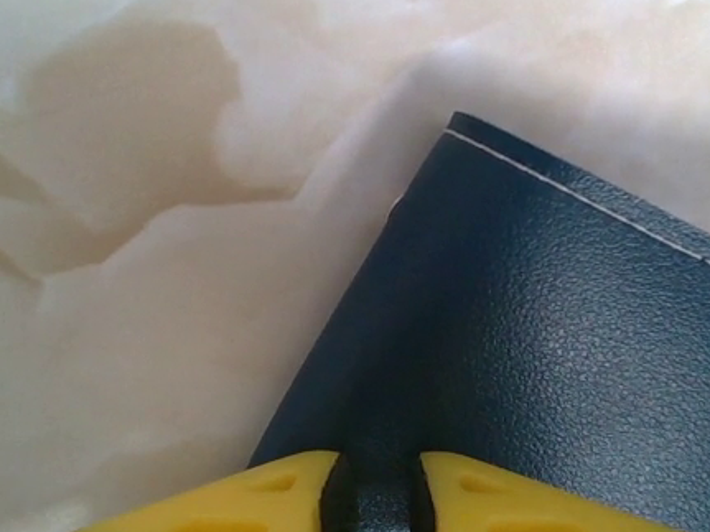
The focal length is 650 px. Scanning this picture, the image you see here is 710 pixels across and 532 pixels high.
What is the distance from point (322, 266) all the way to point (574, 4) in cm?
5.3

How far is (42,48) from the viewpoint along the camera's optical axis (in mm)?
75

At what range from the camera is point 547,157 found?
3.23 inches

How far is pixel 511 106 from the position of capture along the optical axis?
0.095m

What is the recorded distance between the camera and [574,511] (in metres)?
0.071

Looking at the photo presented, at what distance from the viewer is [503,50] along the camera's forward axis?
3.61 inches

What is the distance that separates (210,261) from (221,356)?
0.014 meters

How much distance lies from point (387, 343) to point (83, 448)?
4.5cm

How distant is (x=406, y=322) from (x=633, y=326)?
0.031 metres

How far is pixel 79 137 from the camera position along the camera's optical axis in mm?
79

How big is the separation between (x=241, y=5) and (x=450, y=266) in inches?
1.67

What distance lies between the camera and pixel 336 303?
9.6cm

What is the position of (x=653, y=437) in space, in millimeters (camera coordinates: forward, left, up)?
(91, -42, -24)

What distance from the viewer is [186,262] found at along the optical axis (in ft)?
0.289

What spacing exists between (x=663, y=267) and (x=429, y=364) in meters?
0.034

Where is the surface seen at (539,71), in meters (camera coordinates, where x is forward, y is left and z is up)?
(0.094, -0.027, 0.029)

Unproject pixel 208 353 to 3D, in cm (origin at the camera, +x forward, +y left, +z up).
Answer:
(9.3, 2.1, -1.2)

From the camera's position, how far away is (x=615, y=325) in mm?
87
